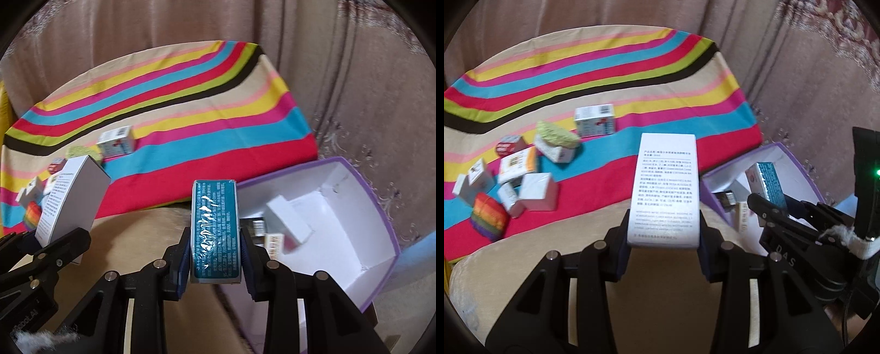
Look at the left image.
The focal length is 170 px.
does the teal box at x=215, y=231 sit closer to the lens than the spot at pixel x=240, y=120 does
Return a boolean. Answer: true
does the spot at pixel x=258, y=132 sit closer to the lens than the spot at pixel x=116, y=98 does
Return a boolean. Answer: true
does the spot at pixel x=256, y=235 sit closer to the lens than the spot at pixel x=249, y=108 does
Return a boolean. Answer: true
